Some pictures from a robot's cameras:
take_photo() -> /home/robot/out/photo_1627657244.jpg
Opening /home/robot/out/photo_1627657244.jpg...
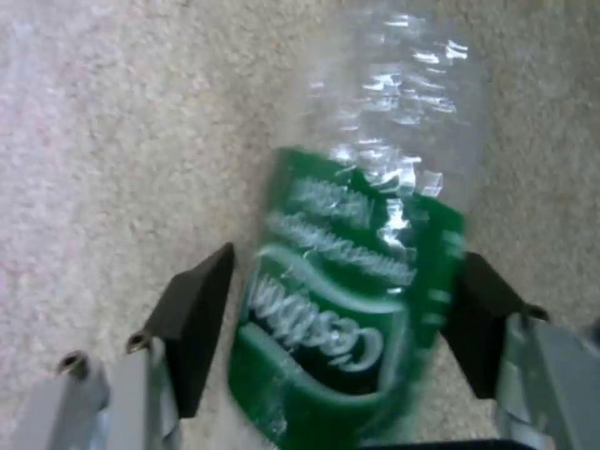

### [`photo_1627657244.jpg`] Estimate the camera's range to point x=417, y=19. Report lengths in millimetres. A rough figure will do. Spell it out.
One hundred thirty-six millimetres

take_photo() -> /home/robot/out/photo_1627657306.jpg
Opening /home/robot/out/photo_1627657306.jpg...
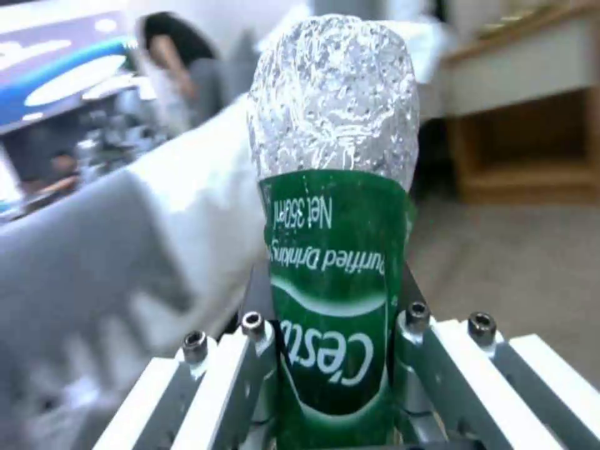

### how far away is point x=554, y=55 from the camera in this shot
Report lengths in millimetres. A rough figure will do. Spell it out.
Eight hundred fifty-two millimetres

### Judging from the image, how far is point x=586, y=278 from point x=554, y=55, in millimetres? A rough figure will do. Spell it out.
Four hundred sixty-nine millimetres

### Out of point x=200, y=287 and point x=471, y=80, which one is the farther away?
Point x=471, y=80

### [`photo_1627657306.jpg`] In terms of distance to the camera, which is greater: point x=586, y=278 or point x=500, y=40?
Point x=500, y=40

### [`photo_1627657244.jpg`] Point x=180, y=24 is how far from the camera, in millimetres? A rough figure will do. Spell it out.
One hundred thirty millimetres

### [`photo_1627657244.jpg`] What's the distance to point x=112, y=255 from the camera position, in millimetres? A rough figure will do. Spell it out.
One hundred twenty-five millimetres

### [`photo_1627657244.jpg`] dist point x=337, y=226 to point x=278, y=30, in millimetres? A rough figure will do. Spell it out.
Seventy-seven millimetres

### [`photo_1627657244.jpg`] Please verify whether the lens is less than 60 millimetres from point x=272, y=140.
No

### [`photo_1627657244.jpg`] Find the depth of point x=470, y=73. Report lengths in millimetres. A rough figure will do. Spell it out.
One hundred thirty-seven millimetres

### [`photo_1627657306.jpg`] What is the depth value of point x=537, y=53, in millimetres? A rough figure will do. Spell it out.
Eight hundred seventy-five millimetres

